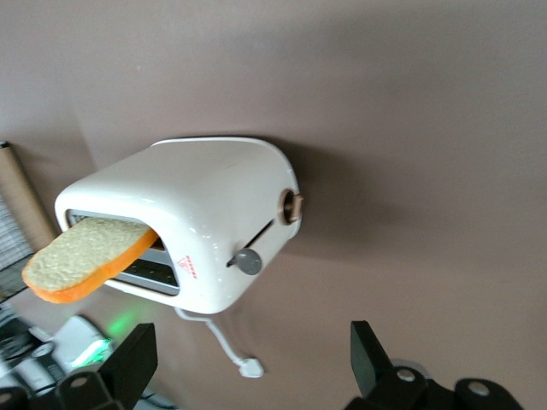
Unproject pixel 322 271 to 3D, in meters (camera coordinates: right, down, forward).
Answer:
(0.059, 0.085, 0.429)

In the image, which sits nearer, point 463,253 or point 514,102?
point 514,102

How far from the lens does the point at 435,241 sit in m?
0.338

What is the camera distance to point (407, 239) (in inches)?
13.89

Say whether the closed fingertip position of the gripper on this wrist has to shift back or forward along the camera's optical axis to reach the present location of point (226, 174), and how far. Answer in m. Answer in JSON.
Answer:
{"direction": "forward", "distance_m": 0.148}

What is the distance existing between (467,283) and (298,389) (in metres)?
0.379

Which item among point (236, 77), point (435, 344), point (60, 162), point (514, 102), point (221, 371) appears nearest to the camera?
point (514, 102)

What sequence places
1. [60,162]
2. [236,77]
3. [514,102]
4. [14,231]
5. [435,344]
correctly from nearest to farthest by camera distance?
1. [514,102]
2. [236,77]
3. [435,344]
4. [60,162]
5. [14,231]

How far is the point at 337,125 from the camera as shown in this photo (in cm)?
33.1

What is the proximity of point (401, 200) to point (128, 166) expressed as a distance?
11.37 inches

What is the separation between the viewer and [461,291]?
35.0 centimetres

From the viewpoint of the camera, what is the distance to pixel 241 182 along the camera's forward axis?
0.999 ft

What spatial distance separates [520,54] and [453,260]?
196mm

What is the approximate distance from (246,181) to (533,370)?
369 millimetres

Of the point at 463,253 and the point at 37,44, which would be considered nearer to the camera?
the point at 463,253

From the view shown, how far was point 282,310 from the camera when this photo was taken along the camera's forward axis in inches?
19.79

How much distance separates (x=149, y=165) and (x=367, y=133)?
0.733ft

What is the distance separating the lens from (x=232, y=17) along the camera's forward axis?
0.330 m

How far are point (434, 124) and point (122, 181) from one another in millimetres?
289

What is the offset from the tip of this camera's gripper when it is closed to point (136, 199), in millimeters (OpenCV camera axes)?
(-110, -59, 125)

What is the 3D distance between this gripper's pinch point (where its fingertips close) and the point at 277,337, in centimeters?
41.8

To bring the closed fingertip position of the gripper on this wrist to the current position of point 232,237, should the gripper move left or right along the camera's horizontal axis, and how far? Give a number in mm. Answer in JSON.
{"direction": "left", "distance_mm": 27}

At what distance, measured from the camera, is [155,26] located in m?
0.377

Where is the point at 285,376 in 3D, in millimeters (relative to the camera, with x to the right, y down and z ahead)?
(15, 302, 580)

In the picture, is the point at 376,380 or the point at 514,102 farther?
the point at 514,102

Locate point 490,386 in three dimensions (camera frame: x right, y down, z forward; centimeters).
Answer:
(5.7, 4.8, 8.7)

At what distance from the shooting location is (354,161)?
341mm
